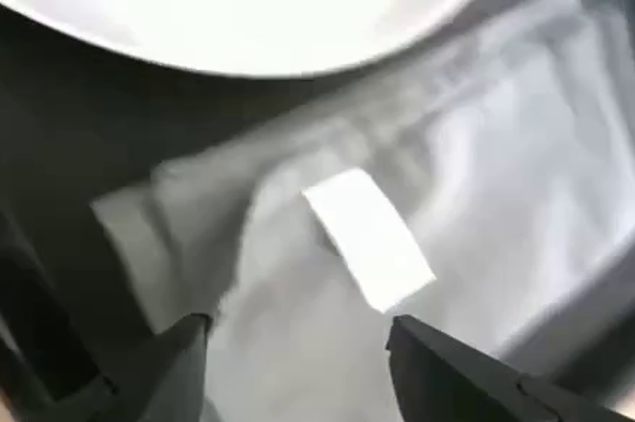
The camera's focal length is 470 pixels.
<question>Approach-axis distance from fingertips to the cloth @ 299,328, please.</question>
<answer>Something like 50 mm.</answer>
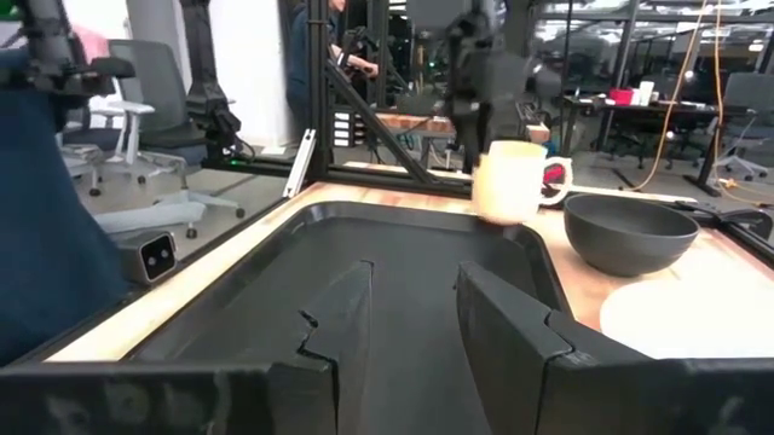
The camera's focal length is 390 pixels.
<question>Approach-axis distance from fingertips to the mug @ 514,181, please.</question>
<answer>Something like 386 mm.</answer>
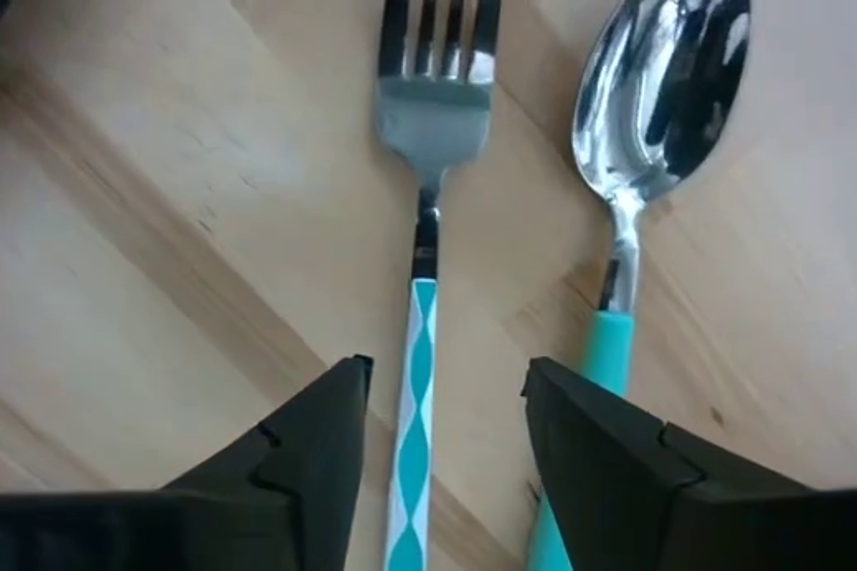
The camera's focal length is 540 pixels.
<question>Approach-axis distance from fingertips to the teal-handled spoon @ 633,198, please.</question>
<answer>Something like 40 mm.</answer>
